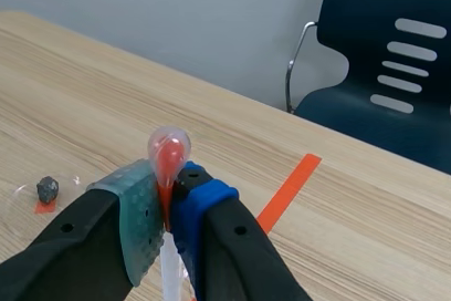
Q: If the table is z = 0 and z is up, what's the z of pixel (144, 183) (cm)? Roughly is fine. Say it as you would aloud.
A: Twenty-eight centimetres.
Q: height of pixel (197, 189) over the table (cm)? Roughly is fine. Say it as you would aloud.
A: Twenty-eight centimetres.
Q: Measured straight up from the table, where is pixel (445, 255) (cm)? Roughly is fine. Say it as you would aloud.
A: Zero centimetres.
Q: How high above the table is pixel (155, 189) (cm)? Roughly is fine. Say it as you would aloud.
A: Twenty-seven centimetres.
